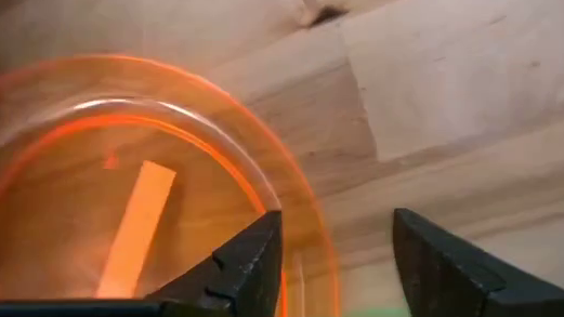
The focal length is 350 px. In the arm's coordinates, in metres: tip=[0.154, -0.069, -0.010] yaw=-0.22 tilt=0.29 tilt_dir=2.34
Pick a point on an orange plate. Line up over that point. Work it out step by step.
Orange plate: pixel (71, 219)
Spot straight below the gripper: (344, 214)
Error right in the image ≈ -0.106 m
Error up in the image ≈ -0.008 m
Image right, in the arm's axes = (cos(yaw), sin(yaw)) = (cos(-0.22), sin(-0.22)) = (0.976, -0.218)
Image up, in the arm's axes = (-sin(yaw), cos(yaw)) = (0.218, 0.976)
Move = error right × image right + error up × image up = -0.106 × (0.976, -0.218) + (-0.008) × (0.218, 0.976) = (-0.105, 0.015) m
Goal = tip + move = (0.154, -0.069) + (-0.105, 0.015) = (0.049, -0.054) m
Length of the move = √((-0.105)² + 0.015²) = 0.106 m
Lined up before moving (within 0.02 m)? 0.106 ≥ 0.02, so no
